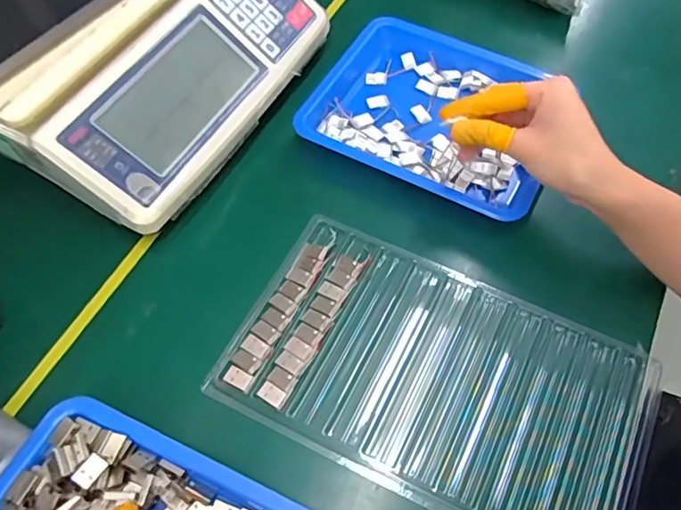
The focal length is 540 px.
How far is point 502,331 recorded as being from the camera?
1.293 ft

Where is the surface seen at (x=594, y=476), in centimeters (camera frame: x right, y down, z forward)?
(17.1, 14.9, 34.0)

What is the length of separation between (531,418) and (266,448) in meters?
0.19

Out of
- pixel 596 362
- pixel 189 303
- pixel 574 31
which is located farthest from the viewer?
pixel 574 31

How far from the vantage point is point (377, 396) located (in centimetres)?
38.4

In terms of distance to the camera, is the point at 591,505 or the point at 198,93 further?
the point at 198,93

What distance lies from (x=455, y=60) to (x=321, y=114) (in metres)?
0.15

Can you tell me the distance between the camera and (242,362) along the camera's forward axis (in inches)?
15.37

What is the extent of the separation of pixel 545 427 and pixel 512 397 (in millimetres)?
31

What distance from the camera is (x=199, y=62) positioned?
18.52 inches

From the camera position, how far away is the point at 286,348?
0.40 metres

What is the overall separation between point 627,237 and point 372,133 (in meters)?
0.23

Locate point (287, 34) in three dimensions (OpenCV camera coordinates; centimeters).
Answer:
(-4.6, -20.2, 50.5)

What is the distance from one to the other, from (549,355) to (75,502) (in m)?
0.33

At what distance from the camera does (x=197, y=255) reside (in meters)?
0.44

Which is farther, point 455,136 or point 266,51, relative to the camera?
point 266,51

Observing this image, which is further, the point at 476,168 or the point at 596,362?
the point at 476,168

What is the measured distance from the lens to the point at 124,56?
437 millimetres

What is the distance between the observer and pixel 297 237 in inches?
18.09

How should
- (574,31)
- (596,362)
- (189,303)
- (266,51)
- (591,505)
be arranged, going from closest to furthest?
(591,505)
(596,362)
(189,303)
(266,51)
(574,31)

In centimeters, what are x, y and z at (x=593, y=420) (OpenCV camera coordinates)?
(17.8, 11.7, 35.9)

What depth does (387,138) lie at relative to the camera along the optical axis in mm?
483

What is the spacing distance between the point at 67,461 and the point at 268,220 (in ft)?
0.72
